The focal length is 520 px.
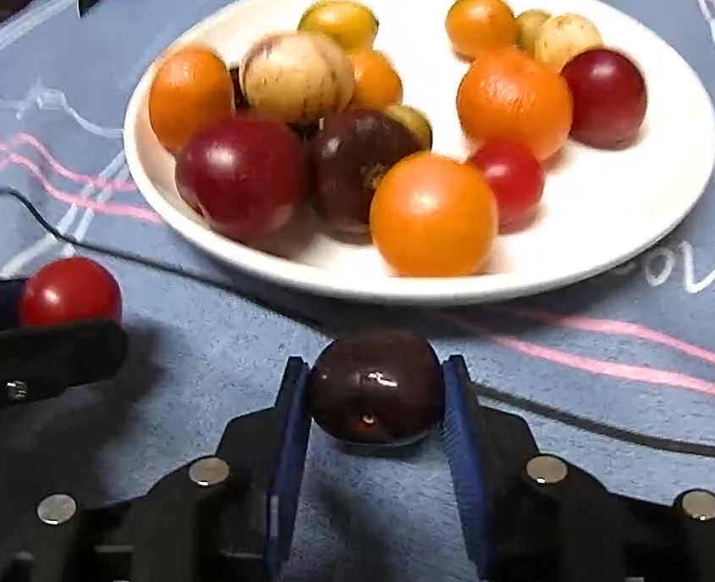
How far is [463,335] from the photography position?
154 millimetres

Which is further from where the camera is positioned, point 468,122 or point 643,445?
point 468,122

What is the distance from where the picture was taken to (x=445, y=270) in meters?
0.143

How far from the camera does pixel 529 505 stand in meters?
0.076

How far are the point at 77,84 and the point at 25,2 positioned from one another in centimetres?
134.6

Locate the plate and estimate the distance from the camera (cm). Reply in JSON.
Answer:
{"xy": [666, 163], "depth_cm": 17.5}

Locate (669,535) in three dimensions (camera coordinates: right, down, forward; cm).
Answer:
(5.0, 4.1, 6.7)

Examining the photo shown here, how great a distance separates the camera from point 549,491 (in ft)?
0.244

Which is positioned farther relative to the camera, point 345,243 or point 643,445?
point 345,243

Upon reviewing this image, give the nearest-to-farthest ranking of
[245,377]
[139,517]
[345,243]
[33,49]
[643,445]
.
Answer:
[139,517]
[643,445]
[245,377]
[345,243]
[33,49]

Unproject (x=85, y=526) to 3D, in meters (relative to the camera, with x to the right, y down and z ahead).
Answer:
(-0.044, 0.039, 0.069)

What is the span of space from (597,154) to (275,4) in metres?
0.202

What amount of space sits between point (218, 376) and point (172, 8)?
1.111ft

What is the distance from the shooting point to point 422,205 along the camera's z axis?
13.9 cm

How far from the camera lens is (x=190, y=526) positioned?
6.9 cm

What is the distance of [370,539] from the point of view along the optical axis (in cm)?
12.3

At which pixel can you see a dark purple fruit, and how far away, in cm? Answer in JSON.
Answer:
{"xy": [376, 385], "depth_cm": 11.1}

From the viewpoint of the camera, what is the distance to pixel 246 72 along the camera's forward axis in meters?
0.166
